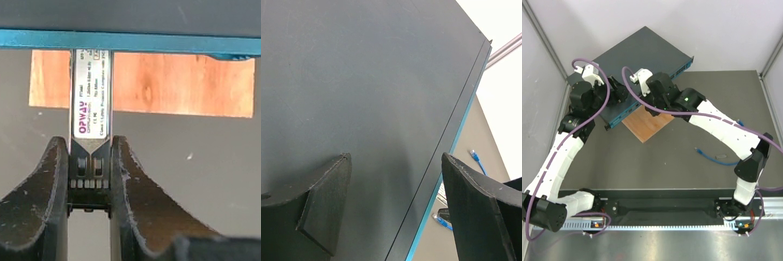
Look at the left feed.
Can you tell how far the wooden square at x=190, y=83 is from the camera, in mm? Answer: 420mm.
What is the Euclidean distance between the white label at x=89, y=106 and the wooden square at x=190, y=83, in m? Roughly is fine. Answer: 0.30m.
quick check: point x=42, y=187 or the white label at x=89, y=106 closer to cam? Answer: Point x=42, y=187.
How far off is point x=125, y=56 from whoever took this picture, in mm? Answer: 409mm.
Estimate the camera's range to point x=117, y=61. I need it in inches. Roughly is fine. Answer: 16in.
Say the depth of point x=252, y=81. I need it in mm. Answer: 430mm.
